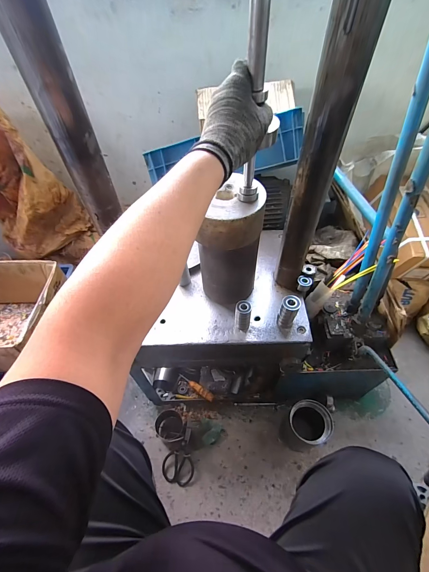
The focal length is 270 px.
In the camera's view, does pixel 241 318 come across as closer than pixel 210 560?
No

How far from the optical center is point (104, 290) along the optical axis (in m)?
0.224

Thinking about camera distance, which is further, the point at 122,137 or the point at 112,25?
the point at 122,137

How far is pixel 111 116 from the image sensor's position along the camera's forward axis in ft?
3.320

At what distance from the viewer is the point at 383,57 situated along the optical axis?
0.935m

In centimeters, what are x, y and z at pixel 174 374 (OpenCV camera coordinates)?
(-15.3, 34.2, 98.8)

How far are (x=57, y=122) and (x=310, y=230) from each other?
470 mm

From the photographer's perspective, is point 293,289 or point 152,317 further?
point 293,289

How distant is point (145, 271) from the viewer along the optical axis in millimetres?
247

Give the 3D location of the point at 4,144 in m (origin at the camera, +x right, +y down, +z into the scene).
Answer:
(-0.672, -0.438, 0.926)

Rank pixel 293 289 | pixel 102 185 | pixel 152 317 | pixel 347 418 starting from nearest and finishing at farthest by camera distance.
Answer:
pixel 152 317, pixel 102 185, pixel 293 289, pixel 347 418

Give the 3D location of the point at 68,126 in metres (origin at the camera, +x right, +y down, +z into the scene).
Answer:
(-0.216, -0.229, 0.431)

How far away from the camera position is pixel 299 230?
57.8 centimetres

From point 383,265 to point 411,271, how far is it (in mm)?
514

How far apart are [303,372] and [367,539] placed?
413 mm

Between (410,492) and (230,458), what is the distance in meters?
0.574

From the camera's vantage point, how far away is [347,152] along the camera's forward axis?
114.1 centimetres

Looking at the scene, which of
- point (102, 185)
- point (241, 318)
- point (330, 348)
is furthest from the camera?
point (330, 348)

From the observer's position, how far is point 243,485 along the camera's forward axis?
776mm

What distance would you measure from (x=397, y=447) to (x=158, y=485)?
30.98 inches

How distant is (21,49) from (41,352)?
1.278 feet

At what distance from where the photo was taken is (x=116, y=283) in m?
0.229

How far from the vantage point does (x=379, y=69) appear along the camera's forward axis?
953mm
